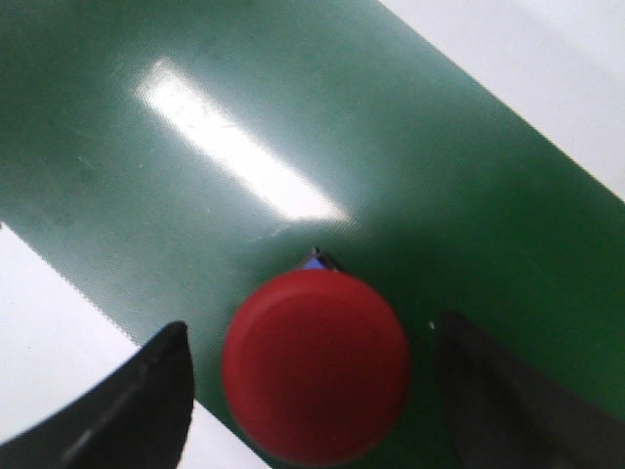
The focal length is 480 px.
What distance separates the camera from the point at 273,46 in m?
0.17

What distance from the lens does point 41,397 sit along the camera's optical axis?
24.5cm

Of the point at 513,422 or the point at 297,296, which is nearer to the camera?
the point at 513,422

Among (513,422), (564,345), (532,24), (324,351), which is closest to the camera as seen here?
(513,422)

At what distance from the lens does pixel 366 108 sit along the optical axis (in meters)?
0.17

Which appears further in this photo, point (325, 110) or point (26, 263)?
point (26, 263)

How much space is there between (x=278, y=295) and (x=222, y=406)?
8.1cm

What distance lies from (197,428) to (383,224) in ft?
0.49

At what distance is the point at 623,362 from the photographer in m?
0.16

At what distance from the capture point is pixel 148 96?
0.569 feet

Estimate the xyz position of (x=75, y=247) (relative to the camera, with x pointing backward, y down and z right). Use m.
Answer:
(-0.173, 0.009, -0.083)

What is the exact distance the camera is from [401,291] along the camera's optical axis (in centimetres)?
16.5

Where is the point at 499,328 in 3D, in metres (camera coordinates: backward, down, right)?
(-0.162, 0.035, 0.064)

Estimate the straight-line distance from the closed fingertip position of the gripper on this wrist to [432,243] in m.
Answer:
0.07

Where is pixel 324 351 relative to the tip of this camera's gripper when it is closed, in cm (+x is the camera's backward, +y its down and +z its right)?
(1.4, -0.5, 0.0)

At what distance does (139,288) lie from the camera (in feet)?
0.56

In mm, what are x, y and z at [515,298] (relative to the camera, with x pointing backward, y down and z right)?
(-162, 25, 69)

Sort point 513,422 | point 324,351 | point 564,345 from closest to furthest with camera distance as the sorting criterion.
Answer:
point 513,422 < point 324,351 < point 564,345

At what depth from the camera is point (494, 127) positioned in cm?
16.4

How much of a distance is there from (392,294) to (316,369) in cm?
6.8

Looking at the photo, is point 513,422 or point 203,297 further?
point 203,297

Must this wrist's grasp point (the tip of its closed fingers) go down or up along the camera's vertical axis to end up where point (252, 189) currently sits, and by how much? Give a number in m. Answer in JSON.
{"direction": "up", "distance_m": 0.044}

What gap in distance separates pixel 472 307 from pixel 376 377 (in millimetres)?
73

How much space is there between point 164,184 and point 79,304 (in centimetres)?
11.3

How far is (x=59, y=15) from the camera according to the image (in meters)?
0.18

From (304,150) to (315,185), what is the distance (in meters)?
0.01

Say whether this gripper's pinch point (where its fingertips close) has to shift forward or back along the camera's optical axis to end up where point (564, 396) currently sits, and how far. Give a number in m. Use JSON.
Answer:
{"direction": "back", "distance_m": 0.039}
